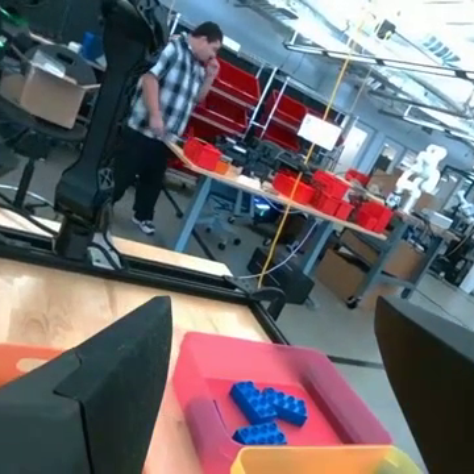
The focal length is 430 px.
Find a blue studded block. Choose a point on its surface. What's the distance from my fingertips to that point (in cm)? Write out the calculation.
Where the fingertips would meet: pixel (273, 312), depth ≈ 10.9 cm
Blue studded block: pixel (290, 407), depth ≈ 57.9 cm
Forward = object depth - fingertip depth = 57.9 - 10.9 = 47.0 cm
Right of the fingertips ≈ 6.9 cm
Down from the fingertips ≈ 21.0 cm
Total distance = √(forward² + right² + down²) = √(47.0² + 6.9² + 21.0²) = 51.9 cm
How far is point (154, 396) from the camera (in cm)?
9.0
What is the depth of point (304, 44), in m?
5.117
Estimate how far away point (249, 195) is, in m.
3.769
